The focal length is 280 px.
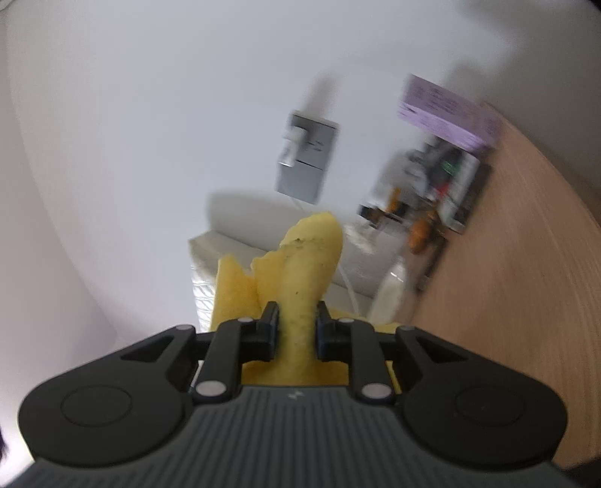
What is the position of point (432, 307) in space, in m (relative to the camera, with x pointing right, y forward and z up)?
(0.155, 0.292, -0.071)

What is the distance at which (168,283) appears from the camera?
1.020 metres

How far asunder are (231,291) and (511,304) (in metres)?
0.184

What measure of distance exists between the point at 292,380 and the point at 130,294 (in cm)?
151.3

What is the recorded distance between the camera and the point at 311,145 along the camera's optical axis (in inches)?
18.86

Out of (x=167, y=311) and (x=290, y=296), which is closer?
(x=290, y=296)

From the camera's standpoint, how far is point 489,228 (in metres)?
0.222

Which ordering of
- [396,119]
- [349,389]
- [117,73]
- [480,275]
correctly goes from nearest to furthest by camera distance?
[349,389], [480,275], [396,119], [117,73]

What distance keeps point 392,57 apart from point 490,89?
0.162 m

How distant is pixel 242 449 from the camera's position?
0.039m

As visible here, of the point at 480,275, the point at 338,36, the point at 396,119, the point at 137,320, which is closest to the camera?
the point at 480,275

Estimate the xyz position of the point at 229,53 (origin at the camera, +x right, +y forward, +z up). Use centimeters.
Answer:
(-12.2, 40.1, 34.4)

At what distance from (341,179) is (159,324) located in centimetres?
136.4

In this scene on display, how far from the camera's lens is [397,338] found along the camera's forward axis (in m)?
0.085

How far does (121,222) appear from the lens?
87.8 centimetres

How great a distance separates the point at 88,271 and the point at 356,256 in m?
1.695

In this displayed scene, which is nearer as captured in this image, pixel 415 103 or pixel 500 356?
pixel 500 356

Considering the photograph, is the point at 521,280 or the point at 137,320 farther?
the point at 137,320

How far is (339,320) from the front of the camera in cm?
10.1

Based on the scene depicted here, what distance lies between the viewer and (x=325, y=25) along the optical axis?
0.332 m

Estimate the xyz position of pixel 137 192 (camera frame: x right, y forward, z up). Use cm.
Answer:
(-48.2, 73.4, 16.3)

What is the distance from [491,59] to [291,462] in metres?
0.488

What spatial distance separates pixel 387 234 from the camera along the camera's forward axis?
0.521 meters
